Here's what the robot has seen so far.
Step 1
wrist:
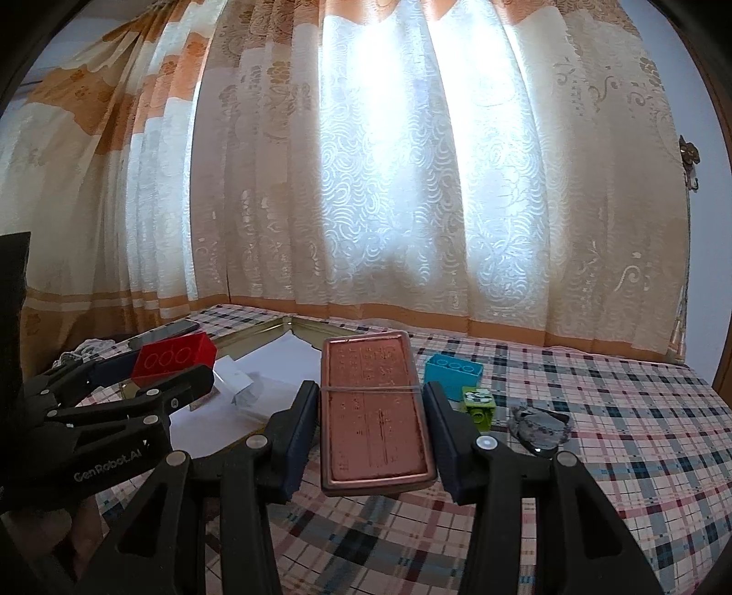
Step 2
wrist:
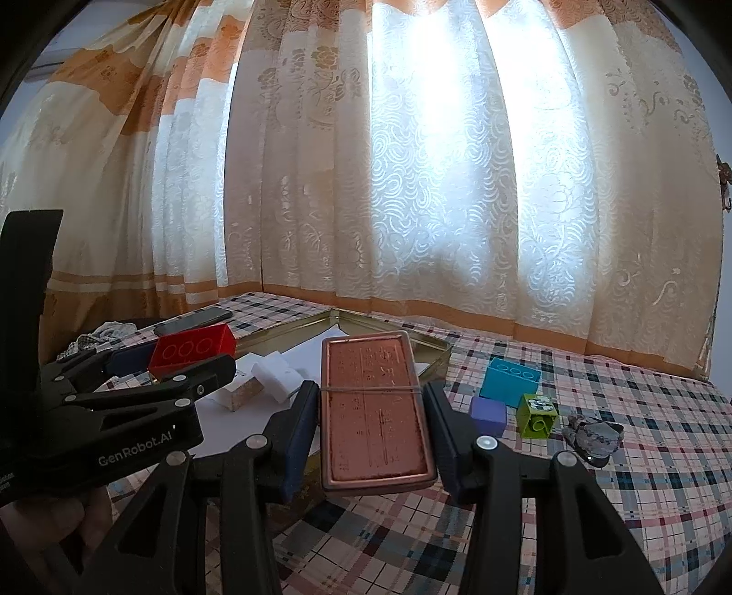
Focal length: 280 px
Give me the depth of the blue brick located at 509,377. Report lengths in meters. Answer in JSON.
{"result_m": 0.272}

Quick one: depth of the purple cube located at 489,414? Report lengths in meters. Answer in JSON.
{"result_m": 0.242}

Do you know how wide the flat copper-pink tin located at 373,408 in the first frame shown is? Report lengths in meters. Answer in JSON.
{"result_m": 0.040}

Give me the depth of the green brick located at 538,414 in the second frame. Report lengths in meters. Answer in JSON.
{"result_m": 0.221}

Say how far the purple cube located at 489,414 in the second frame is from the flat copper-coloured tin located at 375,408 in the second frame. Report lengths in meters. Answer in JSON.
{"result_m": 0.187}

